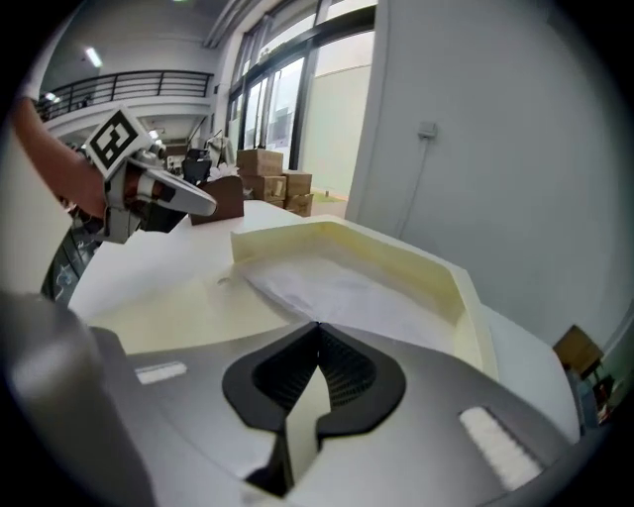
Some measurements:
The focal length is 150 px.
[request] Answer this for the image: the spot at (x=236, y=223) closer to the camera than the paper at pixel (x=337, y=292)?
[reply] no
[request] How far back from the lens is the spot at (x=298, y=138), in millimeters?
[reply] 1394 millimeters
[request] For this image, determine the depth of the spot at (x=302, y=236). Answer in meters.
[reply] 0.257 meters
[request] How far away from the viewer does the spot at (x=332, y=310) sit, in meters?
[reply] 0.169 meters
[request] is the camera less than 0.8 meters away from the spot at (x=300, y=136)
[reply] no
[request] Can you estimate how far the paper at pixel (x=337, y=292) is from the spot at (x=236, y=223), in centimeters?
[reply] 33.5 centimeters
